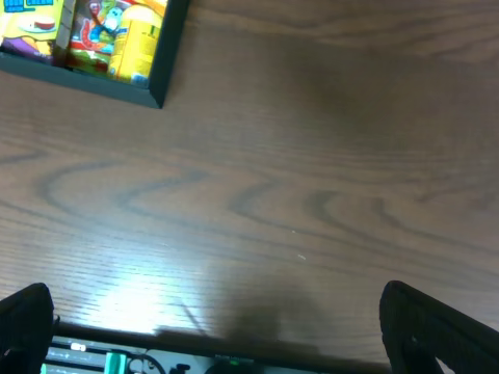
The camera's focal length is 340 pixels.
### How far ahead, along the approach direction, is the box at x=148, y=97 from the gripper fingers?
0.304 m from the fingertips.

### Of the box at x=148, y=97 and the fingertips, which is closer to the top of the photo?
The box at x=148, y=97 is nearer the top of the photo than the fingertips.

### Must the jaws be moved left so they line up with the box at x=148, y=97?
Yes.

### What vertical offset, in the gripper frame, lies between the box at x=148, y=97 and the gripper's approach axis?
Looks like 0.006 m up.

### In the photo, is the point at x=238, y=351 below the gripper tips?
Yes.

